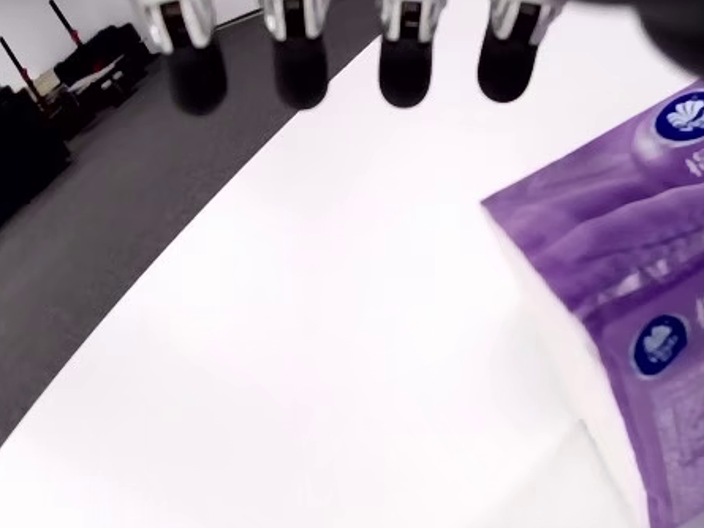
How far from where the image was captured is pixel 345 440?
276 millimetres

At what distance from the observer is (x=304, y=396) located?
0.311 meters

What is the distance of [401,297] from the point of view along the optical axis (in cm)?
33.1

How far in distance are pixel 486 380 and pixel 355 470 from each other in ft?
0.212

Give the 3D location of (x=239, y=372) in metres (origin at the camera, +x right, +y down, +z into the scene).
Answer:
(-0.061, 0.058, 0.350)

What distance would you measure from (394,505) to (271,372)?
0.399ft

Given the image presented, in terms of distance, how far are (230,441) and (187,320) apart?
131mm

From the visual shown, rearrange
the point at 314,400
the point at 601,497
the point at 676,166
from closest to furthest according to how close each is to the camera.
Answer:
the point at 676,166
the point at 601,497
the point at 314,400

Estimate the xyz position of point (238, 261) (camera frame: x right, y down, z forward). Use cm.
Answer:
(-7.7, -0.2, 44.8)

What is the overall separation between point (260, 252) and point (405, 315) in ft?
0.510

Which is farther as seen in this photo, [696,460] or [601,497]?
[601,497]

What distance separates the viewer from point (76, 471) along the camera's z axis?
356mm

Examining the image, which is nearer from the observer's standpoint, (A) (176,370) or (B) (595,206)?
(B) (595,206)

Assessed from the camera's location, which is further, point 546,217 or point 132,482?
point 132,482

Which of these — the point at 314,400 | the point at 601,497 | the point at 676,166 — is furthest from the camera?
the point at 314,400

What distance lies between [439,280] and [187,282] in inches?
8.32

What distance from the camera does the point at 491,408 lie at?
0.250m

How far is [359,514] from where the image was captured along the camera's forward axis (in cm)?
24.2

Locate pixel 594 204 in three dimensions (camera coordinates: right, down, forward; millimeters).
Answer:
(52, -13, 137)

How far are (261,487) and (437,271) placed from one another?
0.138 metres

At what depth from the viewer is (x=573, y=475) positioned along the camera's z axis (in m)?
0.207

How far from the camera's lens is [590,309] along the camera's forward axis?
11.5cm

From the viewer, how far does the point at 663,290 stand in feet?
0.364
